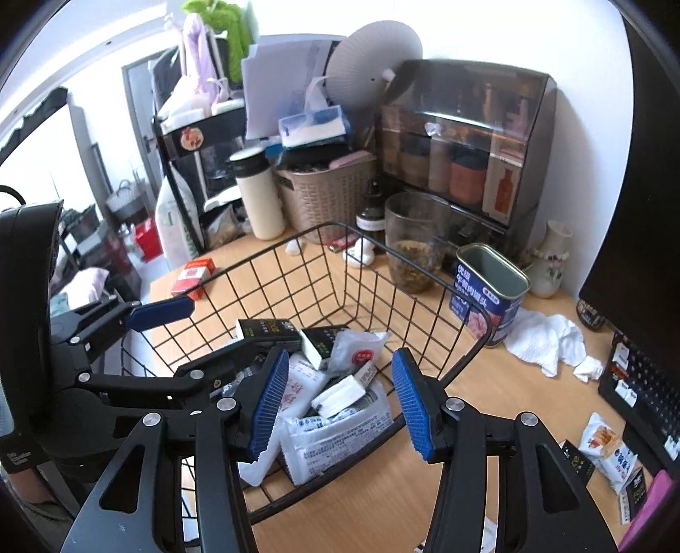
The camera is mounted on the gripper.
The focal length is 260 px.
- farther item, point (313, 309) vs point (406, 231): Point (313, 309).
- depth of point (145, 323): 147mm.
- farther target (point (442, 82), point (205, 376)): Point (442, 82).
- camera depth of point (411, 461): 197mm.
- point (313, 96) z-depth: 324mm.
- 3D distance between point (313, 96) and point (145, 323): 375mm.
